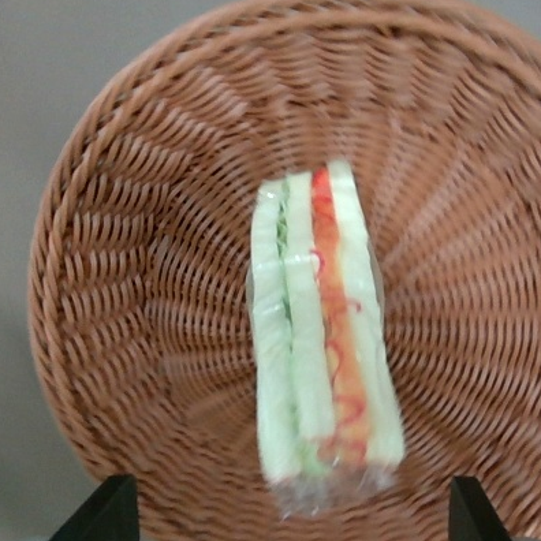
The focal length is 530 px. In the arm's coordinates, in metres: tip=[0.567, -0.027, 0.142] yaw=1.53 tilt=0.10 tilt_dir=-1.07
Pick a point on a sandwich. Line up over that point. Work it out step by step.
Sandwich: at (321, 343)
Where the gripper would land: (301, 469)
Error right in the image ≈ 0.004 m
Error up in the image ≈ 0.034 m
Image right, in the arm's axes = (cos(yaw), sin(yaw)) = (cos(1.53), sin(1.53)) = (0.041, 0.999)
Image up, in the arm's axes = (-sin(yaw), cos(yaw)) = (-0.999, 0.041)
Move = error right × image right + error up × image up = 0.004 × (0.041, 0.999) + 0.034 × (-0.999, 0.041) = (-0.034, 0.005) m
New position = tip + move = (0.567, -0.027) + (-0.034, 0.005) = (0.533, -0.022) m
Distance to move = √((-0.034)² + 0.005²) = 0.034 m
Lined up already (within 0.02 m)? 0.034 ≥ 0.02, so no
